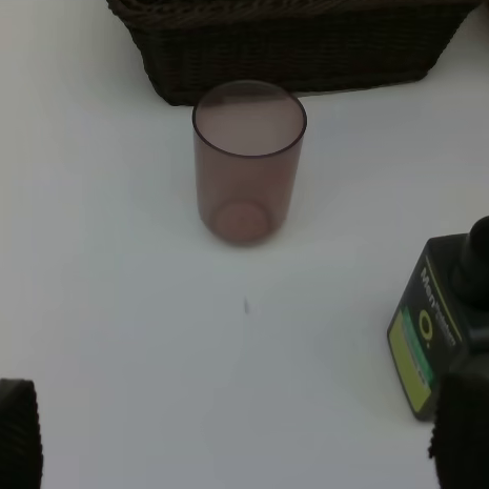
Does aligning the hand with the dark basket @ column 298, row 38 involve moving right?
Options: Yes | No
Yes
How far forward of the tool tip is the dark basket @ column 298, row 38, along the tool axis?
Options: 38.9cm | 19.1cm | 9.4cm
38.9cm
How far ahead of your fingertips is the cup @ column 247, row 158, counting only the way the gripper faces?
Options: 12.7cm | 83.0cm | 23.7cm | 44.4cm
23.7cm
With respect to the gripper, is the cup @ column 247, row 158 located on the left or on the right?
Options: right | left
right
